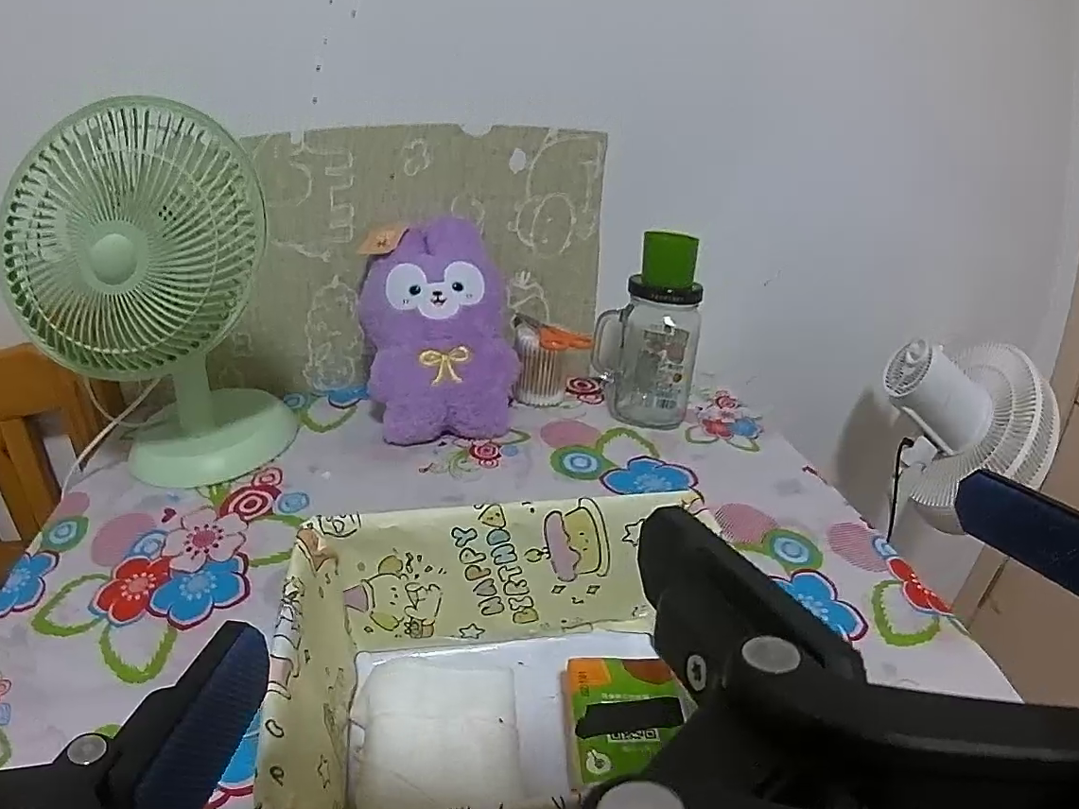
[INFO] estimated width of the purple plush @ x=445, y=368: 12 cm
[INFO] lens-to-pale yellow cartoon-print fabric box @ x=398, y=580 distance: 28 cm
